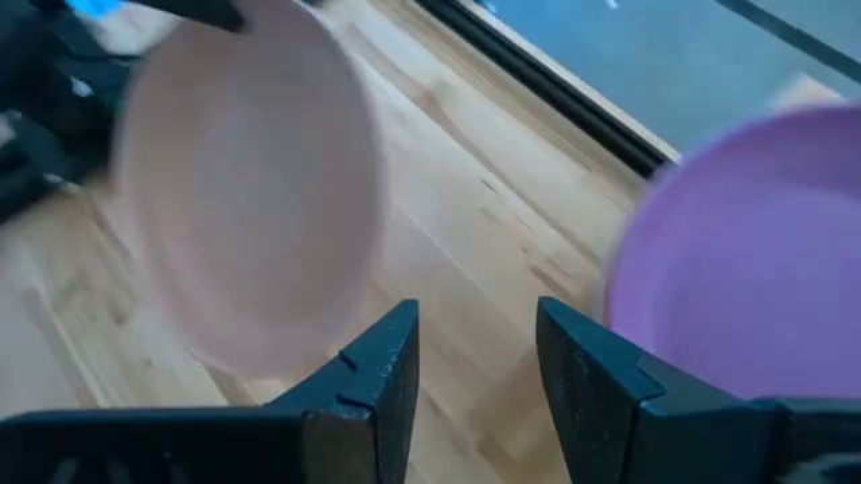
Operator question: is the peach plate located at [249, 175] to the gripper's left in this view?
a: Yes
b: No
a
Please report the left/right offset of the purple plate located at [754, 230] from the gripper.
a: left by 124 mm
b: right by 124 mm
b
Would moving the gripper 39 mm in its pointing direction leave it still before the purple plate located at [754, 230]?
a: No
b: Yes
b
